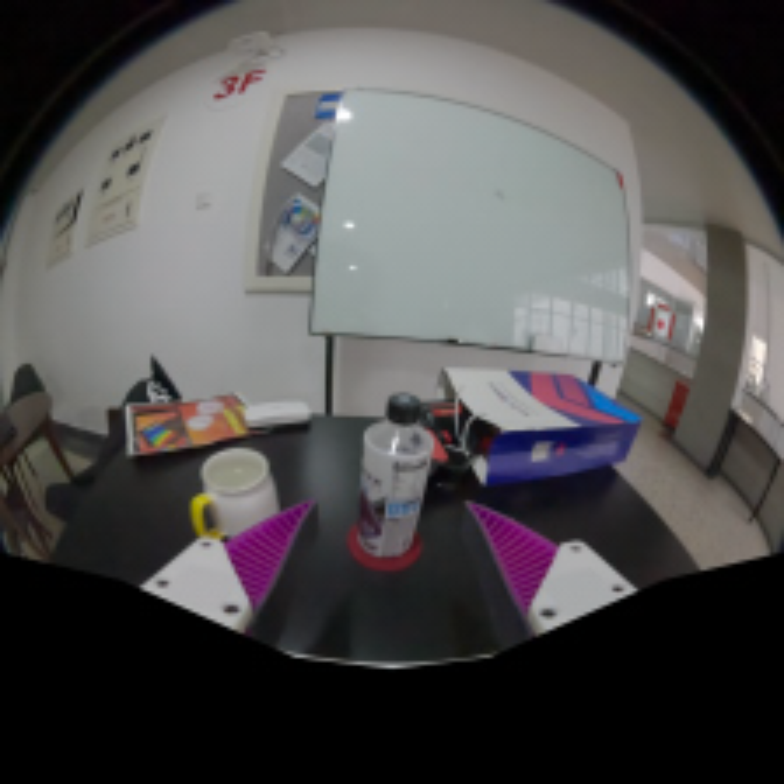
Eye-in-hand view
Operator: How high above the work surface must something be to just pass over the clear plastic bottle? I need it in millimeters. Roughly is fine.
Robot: It reaches 192 mm.
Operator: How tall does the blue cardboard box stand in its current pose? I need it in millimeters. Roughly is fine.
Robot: It's 110 mm tall.
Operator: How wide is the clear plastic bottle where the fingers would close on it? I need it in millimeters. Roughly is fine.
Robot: About 58 mm, judging by the image.
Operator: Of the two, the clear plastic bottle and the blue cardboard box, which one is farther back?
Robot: I'd go with the blue cardboard box.
